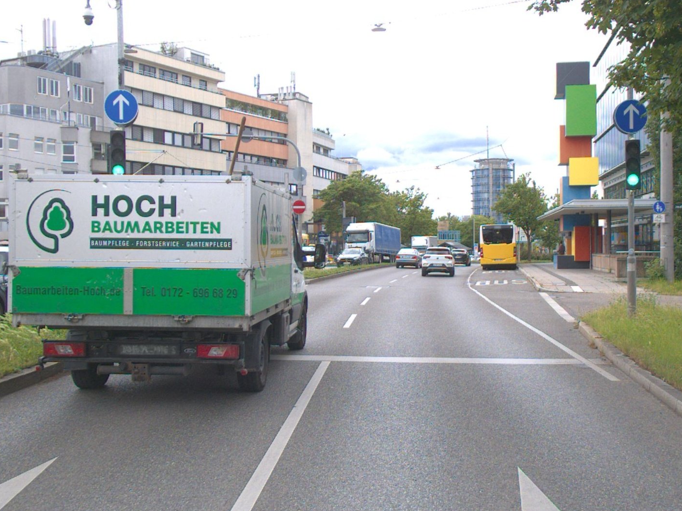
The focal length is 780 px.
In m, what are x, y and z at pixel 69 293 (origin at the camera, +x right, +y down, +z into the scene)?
(-2.16, 0.29, 6.36)

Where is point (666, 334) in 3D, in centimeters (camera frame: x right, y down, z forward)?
(469, 109, 1107)

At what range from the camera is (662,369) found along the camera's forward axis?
28.3 feet

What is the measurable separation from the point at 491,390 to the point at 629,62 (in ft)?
17.4

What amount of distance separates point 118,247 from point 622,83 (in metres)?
7.54

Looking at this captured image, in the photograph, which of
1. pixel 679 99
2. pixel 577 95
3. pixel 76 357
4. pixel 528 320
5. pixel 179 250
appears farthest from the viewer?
pixel 577 95

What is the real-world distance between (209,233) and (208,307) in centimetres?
56

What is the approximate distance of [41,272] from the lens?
6.37 meters

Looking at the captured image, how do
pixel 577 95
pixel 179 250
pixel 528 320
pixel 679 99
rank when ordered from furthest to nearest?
1. pixel 577 95
2. pixel 528 320
3. pixel 679 99
4. pixel 179 250

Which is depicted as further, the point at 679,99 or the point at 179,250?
the point at 679,99

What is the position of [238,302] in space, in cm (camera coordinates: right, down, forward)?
(-83, 36, 635)

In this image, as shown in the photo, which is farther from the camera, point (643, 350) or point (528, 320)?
point (528, 320)

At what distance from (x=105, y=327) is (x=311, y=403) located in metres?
2.27

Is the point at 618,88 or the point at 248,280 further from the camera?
the point at 618,88

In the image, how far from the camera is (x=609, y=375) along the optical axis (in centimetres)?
927

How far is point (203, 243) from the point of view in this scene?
639 centimetres

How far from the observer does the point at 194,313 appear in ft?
20.8

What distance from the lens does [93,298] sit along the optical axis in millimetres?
6366

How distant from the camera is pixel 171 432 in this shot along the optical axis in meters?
6.65

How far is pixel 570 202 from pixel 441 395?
111ft

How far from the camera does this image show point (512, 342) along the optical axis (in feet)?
41.7

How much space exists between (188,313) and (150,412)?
5.09ft

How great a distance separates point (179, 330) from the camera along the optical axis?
20.8ft
